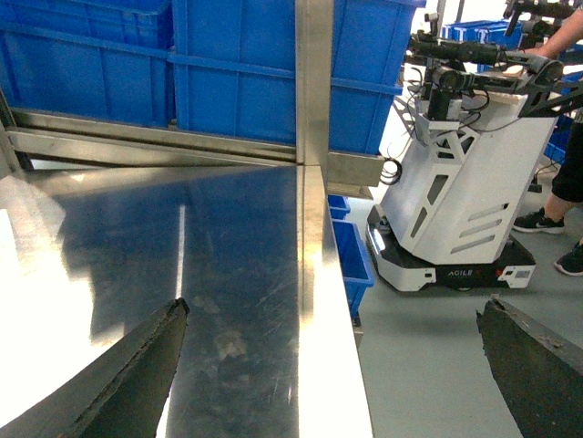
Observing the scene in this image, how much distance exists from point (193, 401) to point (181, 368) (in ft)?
0.12

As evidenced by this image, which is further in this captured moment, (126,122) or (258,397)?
(126,122)

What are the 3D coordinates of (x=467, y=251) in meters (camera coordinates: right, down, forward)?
(0.694, 0.098, 1.477)

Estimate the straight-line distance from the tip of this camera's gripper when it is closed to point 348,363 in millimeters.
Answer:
253

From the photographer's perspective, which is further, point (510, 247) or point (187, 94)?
point (510, 247)

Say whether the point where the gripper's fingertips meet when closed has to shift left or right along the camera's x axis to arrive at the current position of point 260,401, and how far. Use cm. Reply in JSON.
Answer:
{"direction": "left", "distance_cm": 3.9}

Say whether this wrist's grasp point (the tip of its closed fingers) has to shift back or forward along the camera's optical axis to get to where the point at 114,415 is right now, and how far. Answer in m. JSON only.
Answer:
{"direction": "back", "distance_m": 0.029}

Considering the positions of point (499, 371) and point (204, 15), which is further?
point (204, 15)

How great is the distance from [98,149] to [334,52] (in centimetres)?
50.5

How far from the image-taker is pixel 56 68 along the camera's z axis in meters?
0.77

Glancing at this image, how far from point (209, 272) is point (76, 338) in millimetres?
151

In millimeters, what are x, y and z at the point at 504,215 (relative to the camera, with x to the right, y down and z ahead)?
(814, -45, 1425)

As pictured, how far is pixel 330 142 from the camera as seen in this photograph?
0.81 meters

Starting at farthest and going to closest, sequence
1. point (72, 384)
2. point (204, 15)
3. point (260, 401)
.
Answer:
point (204, 15)
point (260, 401)
point (72, 384)

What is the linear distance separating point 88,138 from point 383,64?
608 mm

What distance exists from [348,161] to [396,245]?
0.93 m

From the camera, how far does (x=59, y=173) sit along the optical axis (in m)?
0.71

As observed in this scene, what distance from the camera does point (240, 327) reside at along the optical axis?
0.37 metres

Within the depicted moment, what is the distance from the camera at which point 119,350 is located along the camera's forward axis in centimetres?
8.0

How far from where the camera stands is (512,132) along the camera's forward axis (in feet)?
4.22

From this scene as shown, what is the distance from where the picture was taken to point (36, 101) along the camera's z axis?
2.633 feet

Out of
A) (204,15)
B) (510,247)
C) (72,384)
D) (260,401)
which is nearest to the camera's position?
(72,384)

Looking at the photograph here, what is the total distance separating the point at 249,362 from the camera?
13.04 inches

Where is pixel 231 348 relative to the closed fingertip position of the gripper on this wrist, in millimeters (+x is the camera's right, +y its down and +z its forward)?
(-70, 91, 244)

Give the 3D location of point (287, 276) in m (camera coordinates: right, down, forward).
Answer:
(-0.011, 0.060, 0.439)

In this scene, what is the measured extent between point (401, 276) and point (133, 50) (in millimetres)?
1224

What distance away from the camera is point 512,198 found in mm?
1398
